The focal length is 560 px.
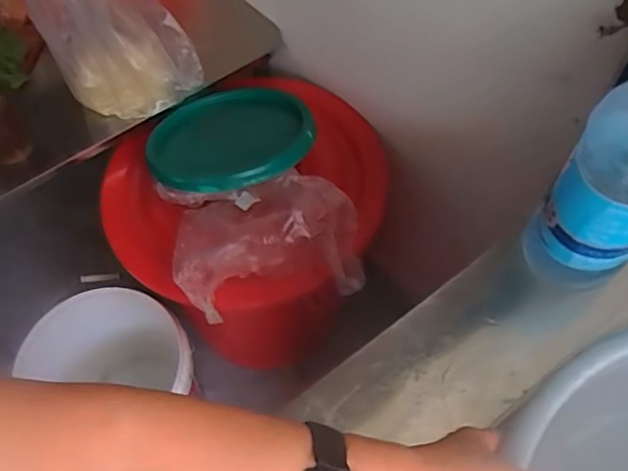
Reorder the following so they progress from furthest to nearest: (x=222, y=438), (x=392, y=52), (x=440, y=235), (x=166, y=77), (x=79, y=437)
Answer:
(x=440, y=235) > (x=392, y=52) > (x=166, y=77) > (x=222, y=438) > (x=79, y=437)

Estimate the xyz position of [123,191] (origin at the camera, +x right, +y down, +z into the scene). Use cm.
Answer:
(-36.9, -8.5, 105.1)

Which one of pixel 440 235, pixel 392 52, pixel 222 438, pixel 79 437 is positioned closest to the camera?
pixel 79 437

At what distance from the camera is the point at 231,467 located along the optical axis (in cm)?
32.9

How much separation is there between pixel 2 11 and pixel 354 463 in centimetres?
120.9

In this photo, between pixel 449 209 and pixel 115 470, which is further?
pixel 449 209

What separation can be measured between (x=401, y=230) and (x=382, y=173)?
247 millimetres

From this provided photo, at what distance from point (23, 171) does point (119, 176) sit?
0.171 m

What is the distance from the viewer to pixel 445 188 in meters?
1.154

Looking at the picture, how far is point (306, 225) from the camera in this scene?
796 millimetres

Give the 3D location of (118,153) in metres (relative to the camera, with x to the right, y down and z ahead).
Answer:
(-0.371, -0.155, 1.029)

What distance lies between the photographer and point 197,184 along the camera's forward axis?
86.2 cm

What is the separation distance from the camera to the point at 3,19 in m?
1.144

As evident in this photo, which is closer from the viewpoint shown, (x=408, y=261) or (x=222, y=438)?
(x=222, y=438)

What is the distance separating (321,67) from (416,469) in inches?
35.09

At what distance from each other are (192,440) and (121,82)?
79.0 cm

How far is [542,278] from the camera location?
1.959ft

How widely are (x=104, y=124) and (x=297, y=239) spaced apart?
1.618 feet

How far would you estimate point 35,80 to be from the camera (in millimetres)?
1063

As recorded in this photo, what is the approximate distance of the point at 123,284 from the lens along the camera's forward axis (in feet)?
3.366

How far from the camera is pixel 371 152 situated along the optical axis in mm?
1024

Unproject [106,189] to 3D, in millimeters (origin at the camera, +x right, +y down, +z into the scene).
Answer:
(-400, -89, 1042)
